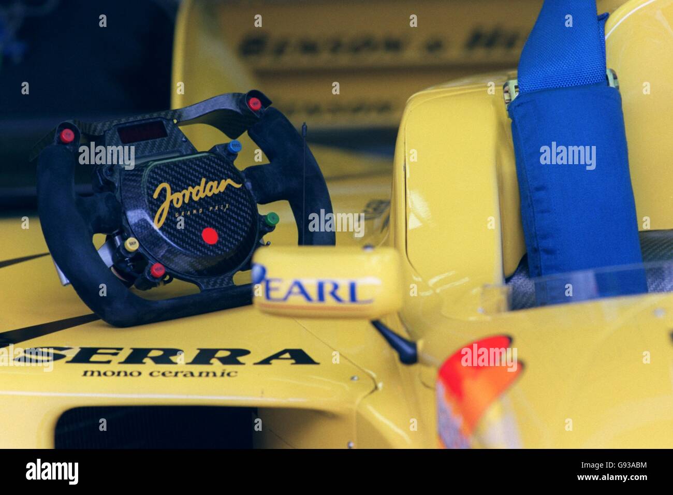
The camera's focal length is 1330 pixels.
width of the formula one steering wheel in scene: 28 centimetres
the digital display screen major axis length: 5 centimetres
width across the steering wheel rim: 28 centimetres
